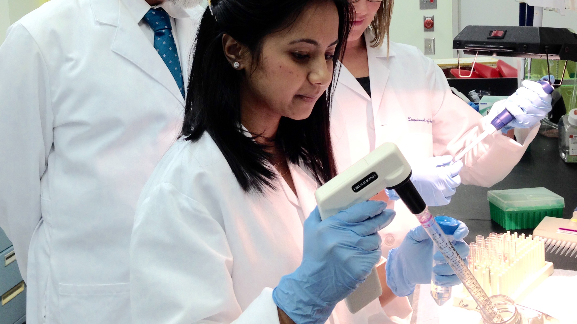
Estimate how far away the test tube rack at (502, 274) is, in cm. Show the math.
Endpoints: (454, 305), (542, 239)
True size ≈ 25.5 cm
Size in the image = sqrt((542 - 454)^2 + (305 - 239)^2) = 110 px
Focal length ≈ 590 px
Depth = focal length * true size / size in the image = 590 * 25.5 / 110 = 136.8 cm
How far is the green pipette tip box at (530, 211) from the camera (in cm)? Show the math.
Endpoints: (489, 210), (564, 205)
True size ≈ 21.7 cm
Size in the image = sqrt((564 - 489)^2 + (210 - 205)^2) = 75 px
Depth = focal length * true size / size in the image = 590 * 21.7 / 75 = 170.7 cm
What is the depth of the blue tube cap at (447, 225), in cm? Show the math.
Endpoints: (435, 221), (459, 221)
True size ≈ 4.8 cm
Size in the image = 459 - 435 = 24 px
Depth = focal length * true size / size in the image = 590 * 4.8 / 24 = 118.0 cm
